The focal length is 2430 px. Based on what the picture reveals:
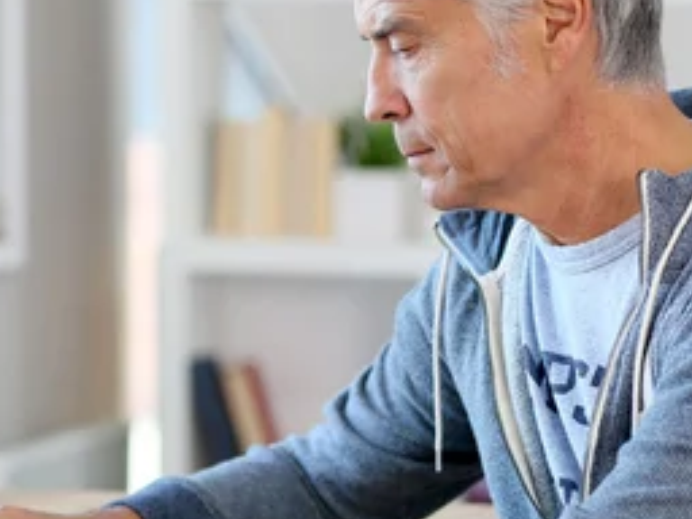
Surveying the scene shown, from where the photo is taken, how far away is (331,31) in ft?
22.0

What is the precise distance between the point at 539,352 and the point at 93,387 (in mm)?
2859

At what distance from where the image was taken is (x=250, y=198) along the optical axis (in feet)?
13.4

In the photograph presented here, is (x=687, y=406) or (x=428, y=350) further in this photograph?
(x=428, y=350)

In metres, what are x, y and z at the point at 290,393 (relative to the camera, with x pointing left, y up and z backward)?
(0.10, -0.23, -4.21)

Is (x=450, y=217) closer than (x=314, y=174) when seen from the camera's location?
Yes

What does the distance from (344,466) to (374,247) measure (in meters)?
2.12

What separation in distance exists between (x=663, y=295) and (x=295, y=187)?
8.12 ft

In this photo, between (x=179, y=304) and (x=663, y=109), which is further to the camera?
(x=179, y=304)

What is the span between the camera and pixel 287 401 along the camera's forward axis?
13.8 ft

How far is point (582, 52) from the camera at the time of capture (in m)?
1.72

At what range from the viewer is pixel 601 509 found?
146 cm

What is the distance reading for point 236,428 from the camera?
157 inches

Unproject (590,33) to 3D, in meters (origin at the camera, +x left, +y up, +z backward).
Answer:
(-0.17, 0.16, -1.72)

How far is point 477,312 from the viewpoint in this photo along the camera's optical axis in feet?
6.22

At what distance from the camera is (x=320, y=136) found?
4081mm

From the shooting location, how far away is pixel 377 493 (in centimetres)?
191

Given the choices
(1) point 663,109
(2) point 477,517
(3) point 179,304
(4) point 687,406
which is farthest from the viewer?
(3) point 179,304

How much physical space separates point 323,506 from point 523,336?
0.71 feet

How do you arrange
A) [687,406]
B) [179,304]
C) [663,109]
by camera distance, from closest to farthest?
[687,406] → [663,109] → [179,304]

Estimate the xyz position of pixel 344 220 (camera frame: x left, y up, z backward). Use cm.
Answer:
(0, 7, -407)

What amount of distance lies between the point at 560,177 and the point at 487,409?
0.66 feet

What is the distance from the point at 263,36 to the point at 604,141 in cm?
476
